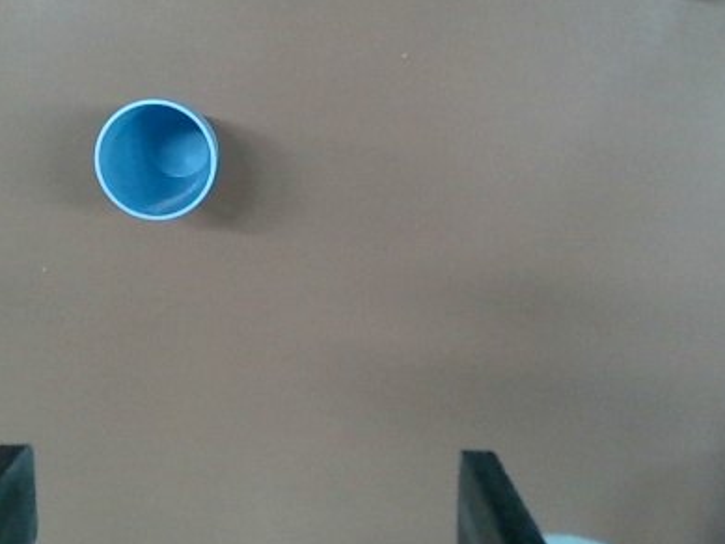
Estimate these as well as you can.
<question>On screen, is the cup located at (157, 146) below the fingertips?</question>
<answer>No.</answer>
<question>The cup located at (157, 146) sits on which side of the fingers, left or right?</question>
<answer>Left.</answer>
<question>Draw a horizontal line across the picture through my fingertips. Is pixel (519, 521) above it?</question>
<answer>No.</answer>
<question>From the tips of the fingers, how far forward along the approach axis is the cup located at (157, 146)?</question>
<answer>418 mm.</answer>
